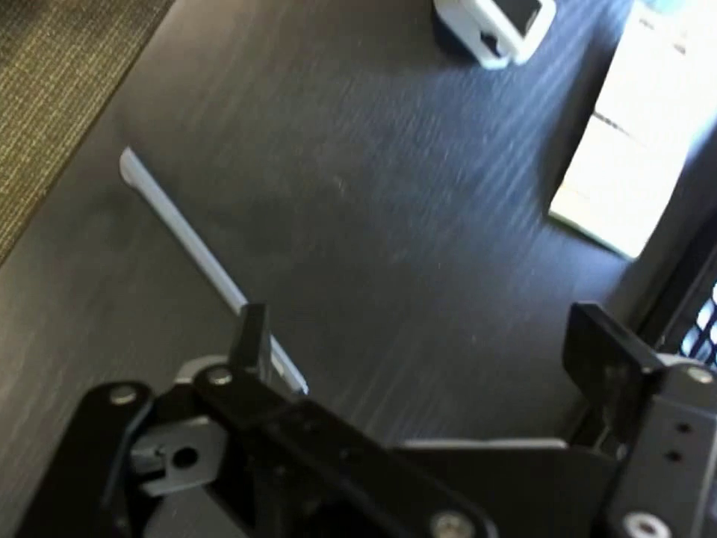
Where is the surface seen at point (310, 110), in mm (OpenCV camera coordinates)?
(-26, -85, 291)

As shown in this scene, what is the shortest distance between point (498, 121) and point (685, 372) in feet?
0.836

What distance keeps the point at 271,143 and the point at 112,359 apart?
0.134 meters

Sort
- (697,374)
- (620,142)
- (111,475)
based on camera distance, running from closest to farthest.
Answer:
(111,475) → (697,374) → (620,142)

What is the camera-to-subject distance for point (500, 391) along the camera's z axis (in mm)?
384

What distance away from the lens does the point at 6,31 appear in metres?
0.760

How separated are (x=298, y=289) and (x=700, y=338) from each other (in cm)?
32.8

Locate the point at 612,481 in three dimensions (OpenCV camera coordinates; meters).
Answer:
(0.036, 0.030, 0.081)

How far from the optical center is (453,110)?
1.095 ft

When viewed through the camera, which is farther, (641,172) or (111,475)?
(641,172)

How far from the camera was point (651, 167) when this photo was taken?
15.80 inches

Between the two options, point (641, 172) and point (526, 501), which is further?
point (641, 172)

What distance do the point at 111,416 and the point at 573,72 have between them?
1.213ft

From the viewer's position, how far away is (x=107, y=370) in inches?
10.20

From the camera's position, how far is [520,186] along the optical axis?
1.201 ft

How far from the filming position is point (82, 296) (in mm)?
249

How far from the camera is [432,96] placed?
0.325 m
